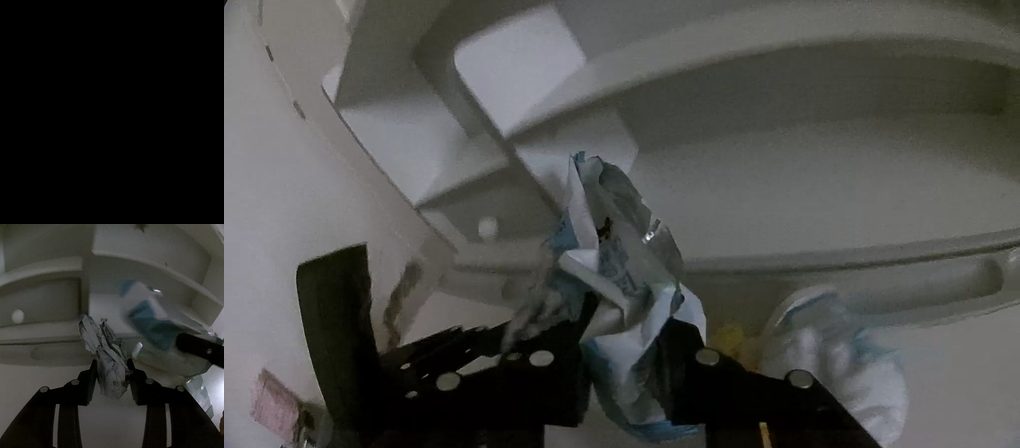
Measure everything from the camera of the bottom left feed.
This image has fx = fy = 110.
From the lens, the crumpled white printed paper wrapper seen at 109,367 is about 92 mm away.
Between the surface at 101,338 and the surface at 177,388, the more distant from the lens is the surface at 101,338.
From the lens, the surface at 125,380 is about 91 mm away.
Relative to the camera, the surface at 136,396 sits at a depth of 67 mm.
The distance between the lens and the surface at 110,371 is 91 mm.
